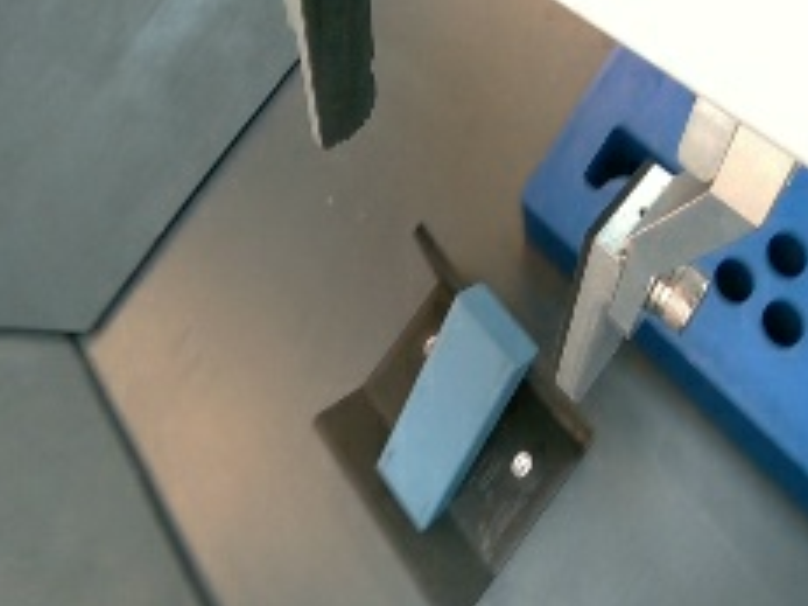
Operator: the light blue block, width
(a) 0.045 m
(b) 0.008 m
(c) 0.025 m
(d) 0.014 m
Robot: a
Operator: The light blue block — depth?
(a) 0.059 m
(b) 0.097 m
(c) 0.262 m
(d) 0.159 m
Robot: c
